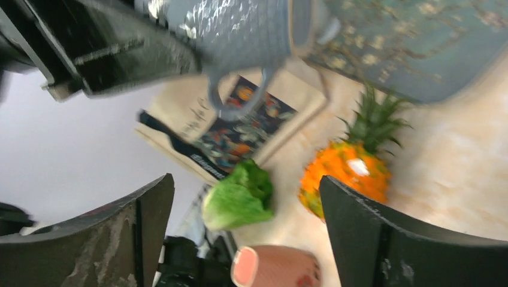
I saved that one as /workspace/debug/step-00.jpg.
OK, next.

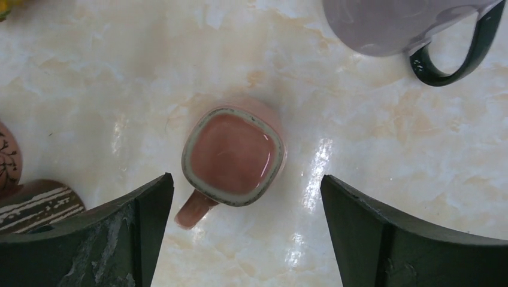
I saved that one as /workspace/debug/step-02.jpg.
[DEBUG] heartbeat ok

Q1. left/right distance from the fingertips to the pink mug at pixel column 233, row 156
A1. Left: 0.8 cm

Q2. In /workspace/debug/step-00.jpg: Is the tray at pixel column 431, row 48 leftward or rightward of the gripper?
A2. Right

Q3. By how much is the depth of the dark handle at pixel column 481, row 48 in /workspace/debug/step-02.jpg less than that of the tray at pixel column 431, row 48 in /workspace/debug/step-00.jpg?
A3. 21.5 cm

